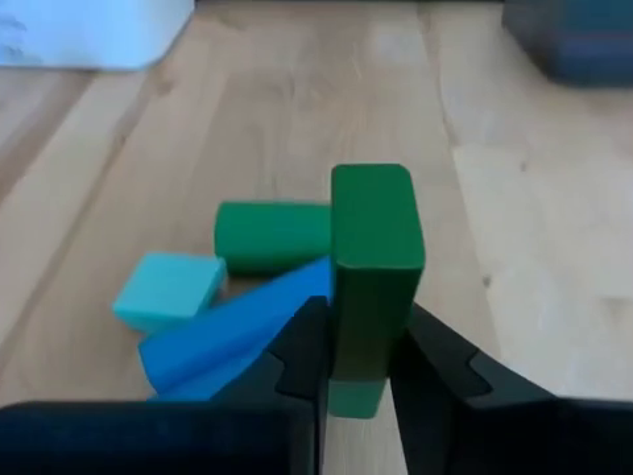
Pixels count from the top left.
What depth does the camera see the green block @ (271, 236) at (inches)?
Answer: Depth: 6.6 in.
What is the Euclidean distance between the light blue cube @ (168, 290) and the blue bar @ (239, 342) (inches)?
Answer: I get 1.5 in.
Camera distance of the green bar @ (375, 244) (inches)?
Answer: I'd say 2.7 in.
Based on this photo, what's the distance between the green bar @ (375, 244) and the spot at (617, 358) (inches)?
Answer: roughly 5.6 in
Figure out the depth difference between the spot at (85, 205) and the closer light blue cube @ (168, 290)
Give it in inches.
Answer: 2.1 in, approximately.
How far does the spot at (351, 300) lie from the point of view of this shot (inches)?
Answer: About 2.9 in.
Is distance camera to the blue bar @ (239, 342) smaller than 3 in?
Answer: No
